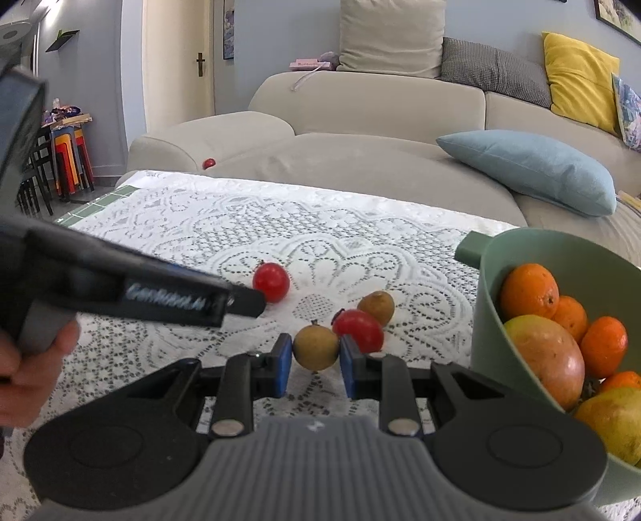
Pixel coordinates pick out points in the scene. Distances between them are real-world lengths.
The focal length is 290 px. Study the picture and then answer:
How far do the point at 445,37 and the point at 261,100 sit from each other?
2.877 feet

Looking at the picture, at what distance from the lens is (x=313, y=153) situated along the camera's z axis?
0.68 m

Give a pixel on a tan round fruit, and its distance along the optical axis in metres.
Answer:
(315, 347), 0.129 metres

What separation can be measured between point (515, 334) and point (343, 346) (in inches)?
3.64

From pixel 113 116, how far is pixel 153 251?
7.510ft

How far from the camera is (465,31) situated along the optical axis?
86.9cm

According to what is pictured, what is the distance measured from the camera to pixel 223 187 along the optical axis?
0.49 meters

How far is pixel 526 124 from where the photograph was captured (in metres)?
0.84

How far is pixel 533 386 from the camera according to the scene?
7.4 centimetres

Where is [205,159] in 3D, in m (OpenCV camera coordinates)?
(-0.295, -0.293, 0.722)

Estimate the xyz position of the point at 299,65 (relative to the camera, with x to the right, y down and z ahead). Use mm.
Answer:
(-80, -930, 1141)

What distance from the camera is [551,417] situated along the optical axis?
0.05m

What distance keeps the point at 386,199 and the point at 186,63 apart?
2739 mm

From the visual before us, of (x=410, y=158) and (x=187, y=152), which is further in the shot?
(x=187, y=152)

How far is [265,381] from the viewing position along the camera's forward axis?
0.09 metres

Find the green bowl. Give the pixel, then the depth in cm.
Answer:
(487, 321), 10.7 cm

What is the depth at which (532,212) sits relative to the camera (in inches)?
19.32

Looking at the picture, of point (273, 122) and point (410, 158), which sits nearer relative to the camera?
point (410, 158)

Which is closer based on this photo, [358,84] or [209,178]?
[209,178]
